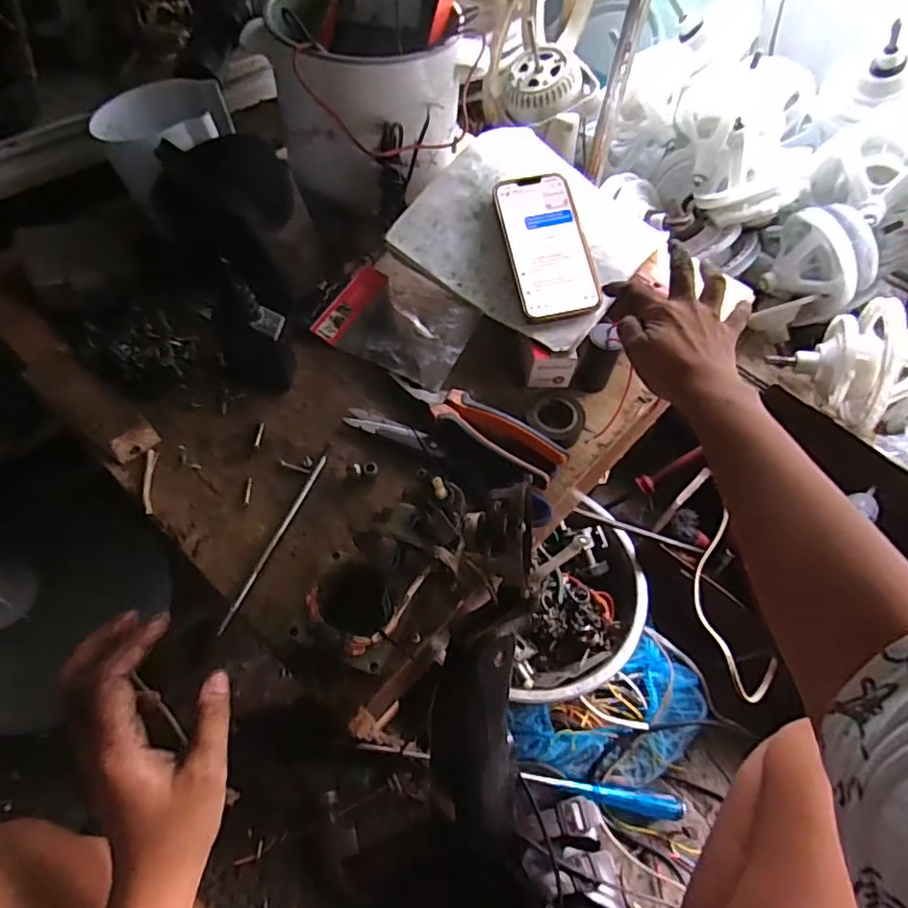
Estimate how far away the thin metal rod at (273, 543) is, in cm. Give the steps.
Edges: (329, 451), (216, 637)
Real span across the view ~ 18.0 cm
Apparent span = sqrt((329 - 216)**2 + (637 - 451)**2) = 218 px
Focal length ~ 570 px
Distance = focal length * real span / apparent span = 570 * 18.0 / 218 = 47.1 cm
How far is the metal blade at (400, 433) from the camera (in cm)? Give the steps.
Edges: (348, 415), (445, 451)
Real span across the view ~ 9.8 cm
Apparent span = sqrt((445 - 348)**2 + (451 - 415)**2) = 103 px
Distance = focal length * real span / apparent span = 570 * 9.8 / 103 = 54.2 cm
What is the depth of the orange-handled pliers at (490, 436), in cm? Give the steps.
Edges: (391, 374), (552, 475)
Real span across the view ~ 18.1 cm
Apparent span = sqrt((552 - 391)**2 + (475 - 374)**2) = 190 px
Distance = focal length * real span / apparent span = 570 * 18.1 / 190 = 54.3 cm
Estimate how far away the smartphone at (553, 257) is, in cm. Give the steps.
Edges: (531, 176), (568, 318)
Real span across the view ~ 14.9 cm
Apparent span = sqrt((568 - 531)**2 + (318 - 176)**2) = 147 px
Distance = focal length * real span / apparent span = 570 * 14.9 / 147 = 57.8 cm
